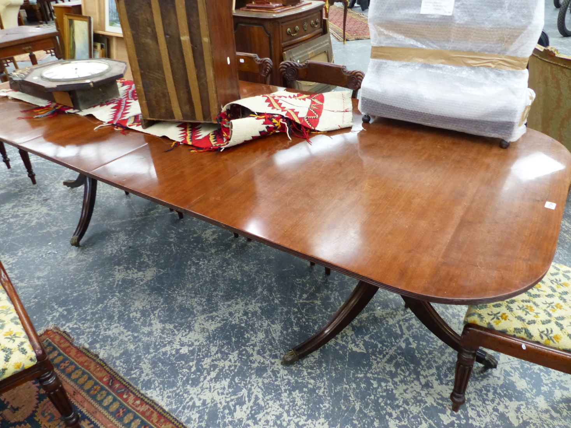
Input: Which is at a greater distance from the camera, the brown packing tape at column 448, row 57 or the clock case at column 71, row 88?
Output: I think the clock case.
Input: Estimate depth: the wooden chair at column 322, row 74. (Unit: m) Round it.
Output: Maybe 2.7 m.
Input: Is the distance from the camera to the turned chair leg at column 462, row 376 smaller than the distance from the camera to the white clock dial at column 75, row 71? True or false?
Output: True.
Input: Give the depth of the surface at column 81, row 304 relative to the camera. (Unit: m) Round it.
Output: 2.6 m, roughly.
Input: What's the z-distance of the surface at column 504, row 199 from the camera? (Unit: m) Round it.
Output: I'd estimate 1.8 m.
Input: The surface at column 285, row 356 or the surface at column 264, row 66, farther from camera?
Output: It would be the surface at column 264, row 66.
